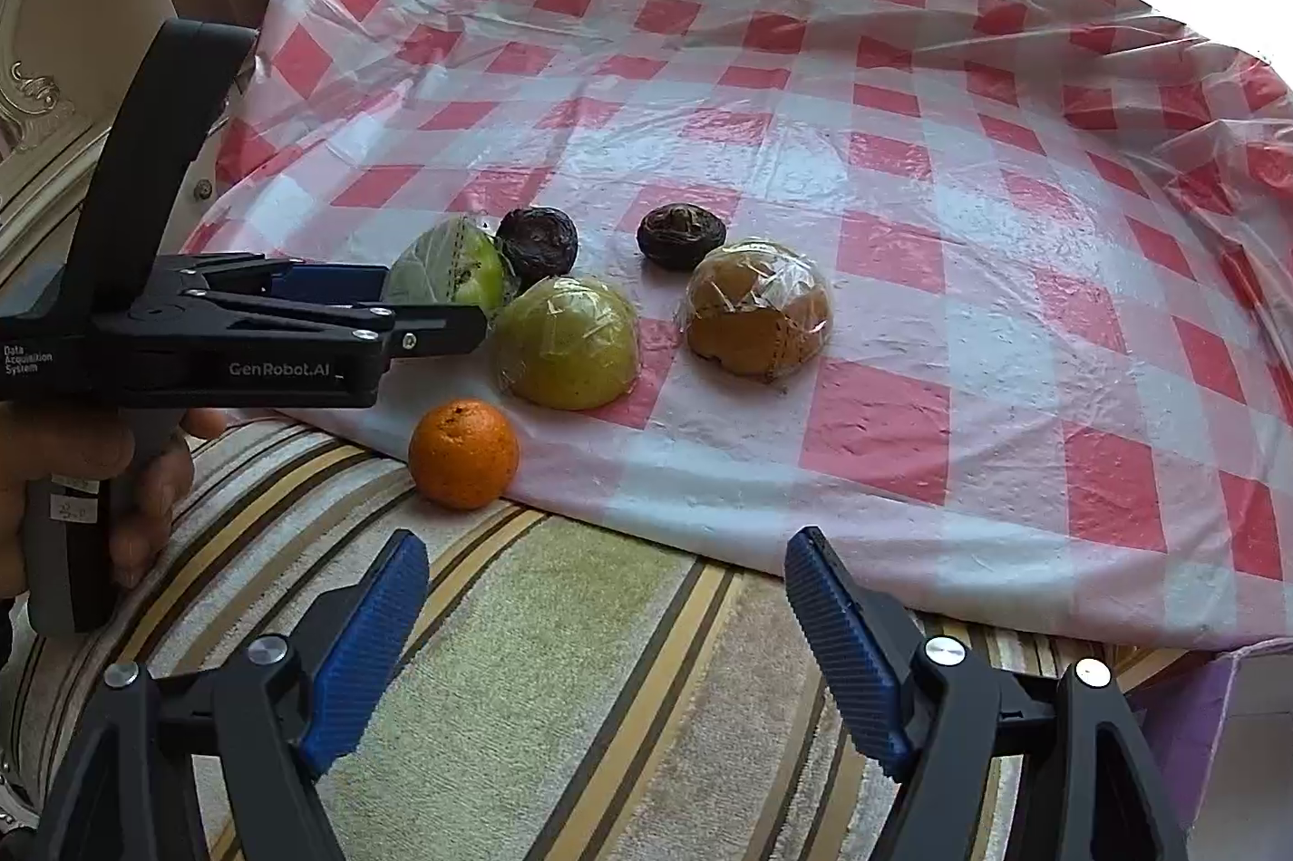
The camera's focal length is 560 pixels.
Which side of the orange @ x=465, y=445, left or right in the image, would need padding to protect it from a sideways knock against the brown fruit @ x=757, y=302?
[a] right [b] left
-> [a] right
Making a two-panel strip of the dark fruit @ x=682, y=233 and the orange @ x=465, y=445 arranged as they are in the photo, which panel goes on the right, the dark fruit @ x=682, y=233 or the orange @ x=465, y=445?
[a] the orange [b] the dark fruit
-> [b] the dark fruit
